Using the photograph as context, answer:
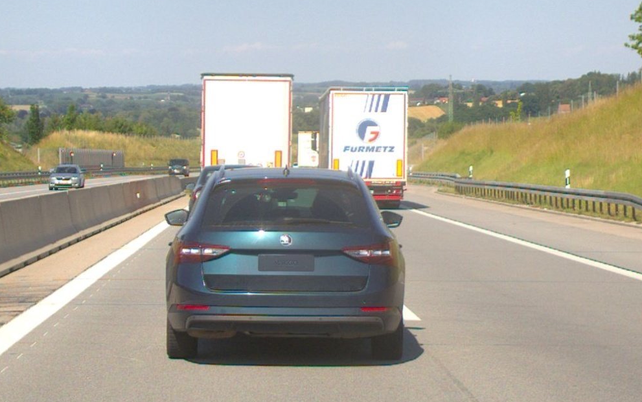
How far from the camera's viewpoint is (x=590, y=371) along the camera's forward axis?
52.7ft

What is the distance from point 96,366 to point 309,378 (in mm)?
1530

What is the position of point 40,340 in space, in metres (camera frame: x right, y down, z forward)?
(-2.30, 1.13, 18.17)

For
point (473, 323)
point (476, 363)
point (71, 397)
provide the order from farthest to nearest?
point (473, 323)
point (476, 363)
point (71, 397)

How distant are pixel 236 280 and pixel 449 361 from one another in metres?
2.78

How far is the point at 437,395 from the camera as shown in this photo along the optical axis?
47.1ft

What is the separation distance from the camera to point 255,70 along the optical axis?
6155cm

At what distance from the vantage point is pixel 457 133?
7157 centimetres

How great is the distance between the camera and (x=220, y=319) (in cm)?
1447

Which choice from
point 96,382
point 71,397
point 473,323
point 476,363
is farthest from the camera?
point 473,323

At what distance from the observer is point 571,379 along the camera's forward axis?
51.1 feet

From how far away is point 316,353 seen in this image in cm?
1480

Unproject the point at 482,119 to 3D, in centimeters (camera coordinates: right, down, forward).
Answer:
(518, -257, 7100)

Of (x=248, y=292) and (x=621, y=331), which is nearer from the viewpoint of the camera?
(x=248, y=292)

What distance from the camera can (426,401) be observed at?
552 inches

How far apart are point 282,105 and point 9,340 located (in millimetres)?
43807

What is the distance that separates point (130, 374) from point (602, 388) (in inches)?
130

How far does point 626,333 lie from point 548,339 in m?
1.16

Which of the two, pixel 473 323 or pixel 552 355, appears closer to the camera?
pixel 552 355

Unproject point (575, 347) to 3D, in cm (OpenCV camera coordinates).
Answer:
(208, 119, 1818)

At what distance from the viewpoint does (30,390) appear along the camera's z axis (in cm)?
1439

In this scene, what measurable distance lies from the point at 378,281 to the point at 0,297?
10.8m

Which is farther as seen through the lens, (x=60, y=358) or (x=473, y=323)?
(x=473, y=323)
